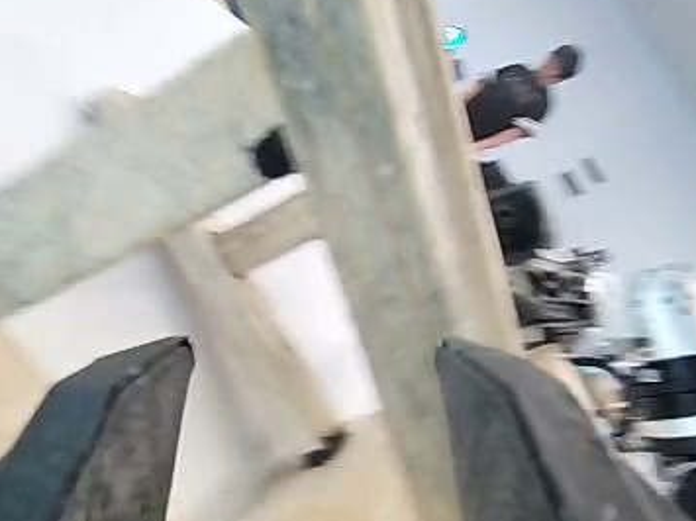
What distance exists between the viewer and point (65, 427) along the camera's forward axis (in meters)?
0.06

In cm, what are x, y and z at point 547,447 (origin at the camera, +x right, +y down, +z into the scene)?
(2.1, 2.0, 6.5)

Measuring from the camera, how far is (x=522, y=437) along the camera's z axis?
0.07 metres

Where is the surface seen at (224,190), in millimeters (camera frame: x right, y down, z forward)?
(-28, -16, 134)

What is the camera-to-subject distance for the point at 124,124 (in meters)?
0.14

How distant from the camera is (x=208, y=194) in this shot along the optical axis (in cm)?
13.5

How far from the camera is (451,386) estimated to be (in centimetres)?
9.0

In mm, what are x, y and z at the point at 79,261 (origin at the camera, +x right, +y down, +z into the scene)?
(-66, 0, 142)

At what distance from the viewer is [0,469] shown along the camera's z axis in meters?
0.06

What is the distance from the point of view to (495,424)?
2.89 inches

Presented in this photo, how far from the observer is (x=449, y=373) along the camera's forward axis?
0.09 metres

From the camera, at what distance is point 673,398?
16.29 inches

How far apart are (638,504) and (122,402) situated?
0.188 ft
